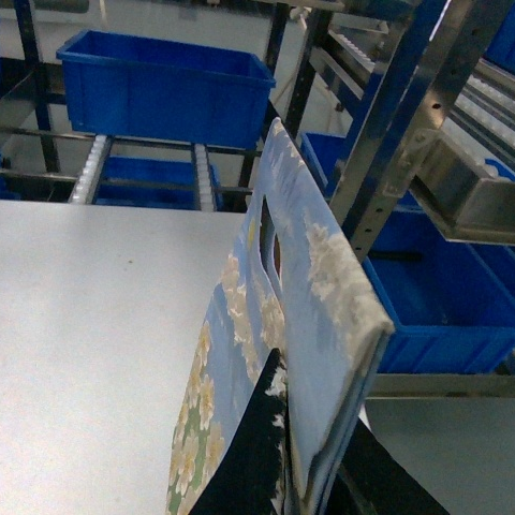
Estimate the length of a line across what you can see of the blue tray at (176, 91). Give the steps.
Physical size ≈ 43.4 cm
Endpoints: (65, 78), (266, 103)
Size in the image = √((266 - 65)² + (103 - 78)²) = 203 px
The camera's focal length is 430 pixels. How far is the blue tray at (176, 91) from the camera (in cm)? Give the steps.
Distance from the camera = focal length × physical size / size in the image = 430 × 43.4 / 203 = 91.9 cm
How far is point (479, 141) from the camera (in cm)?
84.8
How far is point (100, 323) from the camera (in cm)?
50.7
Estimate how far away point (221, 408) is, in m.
0.152
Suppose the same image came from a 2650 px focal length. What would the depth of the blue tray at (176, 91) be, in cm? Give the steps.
Distance from the camera = focal length × physical size / size in the image = 2650 × 43.4 / 203 = 566.6 cm
